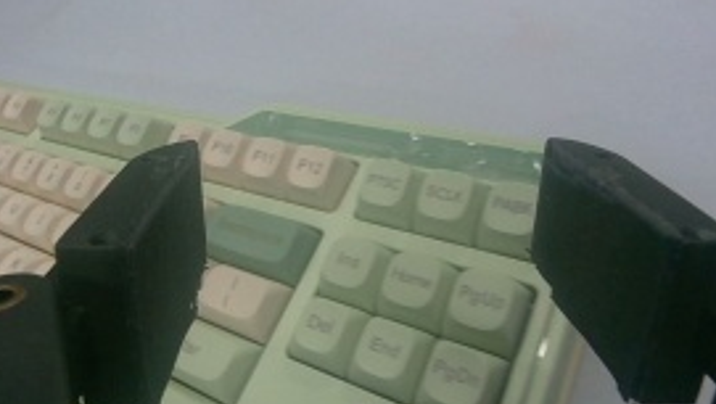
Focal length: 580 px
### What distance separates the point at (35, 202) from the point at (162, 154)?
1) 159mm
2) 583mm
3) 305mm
1)

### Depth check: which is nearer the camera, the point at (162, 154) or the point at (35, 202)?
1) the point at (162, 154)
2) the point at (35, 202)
1)

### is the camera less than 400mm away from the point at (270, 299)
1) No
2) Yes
2)

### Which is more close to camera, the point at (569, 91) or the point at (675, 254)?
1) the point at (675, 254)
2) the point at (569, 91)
1)

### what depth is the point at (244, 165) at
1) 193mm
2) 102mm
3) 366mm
1)

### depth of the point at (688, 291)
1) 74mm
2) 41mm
1)

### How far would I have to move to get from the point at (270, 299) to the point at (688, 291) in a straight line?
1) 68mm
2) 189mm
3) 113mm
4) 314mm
3)

